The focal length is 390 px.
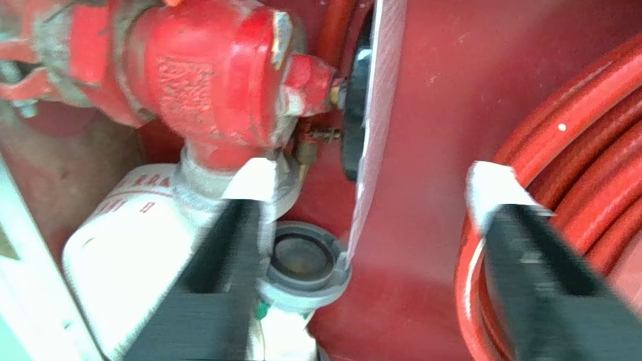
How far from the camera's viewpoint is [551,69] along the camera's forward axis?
0.286 meters

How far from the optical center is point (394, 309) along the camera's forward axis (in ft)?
1.599

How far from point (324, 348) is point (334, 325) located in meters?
0.064

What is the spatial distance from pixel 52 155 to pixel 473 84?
0.363 metres

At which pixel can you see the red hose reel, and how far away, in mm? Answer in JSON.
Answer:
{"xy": [610, 153], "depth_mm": 215}

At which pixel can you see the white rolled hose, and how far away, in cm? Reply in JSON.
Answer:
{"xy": [132, 243], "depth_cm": 34.2}

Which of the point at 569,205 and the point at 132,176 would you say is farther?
the point at 132,176

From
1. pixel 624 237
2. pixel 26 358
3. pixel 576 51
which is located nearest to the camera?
pixel 624 237

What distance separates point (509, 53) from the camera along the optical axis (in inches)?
11.40

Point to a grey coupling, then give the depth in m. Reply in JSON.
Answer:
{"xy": [301, 261], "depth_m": 0.396}

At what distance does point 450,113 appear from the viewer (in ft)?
1.076

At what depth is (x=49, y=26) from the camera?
0.264 m

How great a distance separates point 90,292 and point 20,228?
0.096 m

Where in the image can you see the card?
(377, 111)

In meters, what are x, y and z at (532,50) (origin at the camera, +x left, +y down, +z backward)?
(-0.160, -0.098, -0.284)

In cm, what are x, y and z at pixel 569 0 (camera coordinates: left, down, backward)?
(-17.4, -12.6, -26.1)

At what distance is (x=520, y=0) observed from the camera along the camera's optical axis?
0.270 metres

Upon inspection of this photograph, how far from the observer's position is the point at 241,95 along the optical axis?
23.5 centimetres

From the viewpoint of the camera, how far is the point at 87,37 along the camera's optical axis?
25.2cm

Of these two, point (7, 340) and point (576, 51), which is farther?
point (7, 340)

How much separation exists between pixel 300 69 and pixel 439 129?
0.490ft
